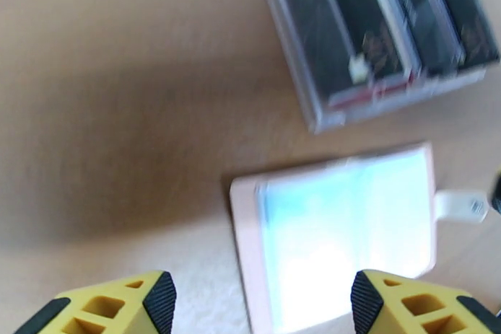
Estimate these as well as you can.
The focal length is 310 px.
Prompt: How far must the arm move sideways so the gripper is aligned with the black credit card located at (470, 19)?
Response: right: 4.9 inches

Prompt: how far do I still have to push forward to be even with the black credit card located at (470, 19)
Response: about 4.1 inches

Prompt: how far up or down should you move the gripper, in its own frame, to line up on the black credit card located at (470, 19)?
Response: up: 3.1 inches

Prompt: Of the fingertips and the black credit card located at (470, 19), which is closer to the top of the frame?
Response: the black credit card located at (470, 19)

